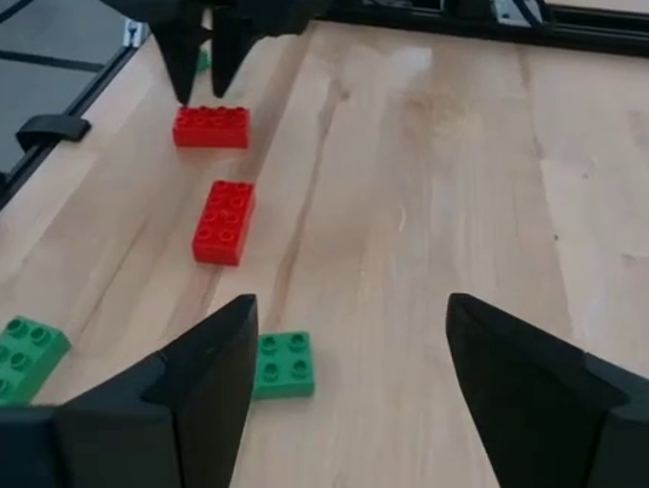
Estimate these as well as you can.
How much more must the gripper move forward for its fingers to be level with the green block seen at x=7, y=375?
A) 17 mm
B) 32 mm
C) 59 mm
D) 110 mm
D
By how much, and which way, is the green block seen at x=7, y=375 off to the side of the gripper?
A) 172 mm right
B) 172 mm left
B
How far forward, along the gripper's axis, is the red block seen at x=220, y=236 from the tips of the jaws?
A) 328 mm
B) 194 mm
B
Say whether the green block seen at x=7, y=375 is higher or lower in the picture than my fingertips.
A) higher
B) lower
B
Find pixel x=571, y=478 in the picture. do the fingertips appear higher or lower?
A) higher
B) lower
A
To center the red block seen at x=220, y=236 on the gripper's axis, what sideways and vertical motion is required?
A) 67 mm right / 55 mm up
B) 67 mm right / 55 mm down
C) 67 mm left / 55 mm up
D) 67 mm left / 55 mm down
D
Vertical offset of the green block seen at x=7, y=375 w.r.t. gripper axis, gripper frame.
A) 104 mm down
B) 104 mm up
A
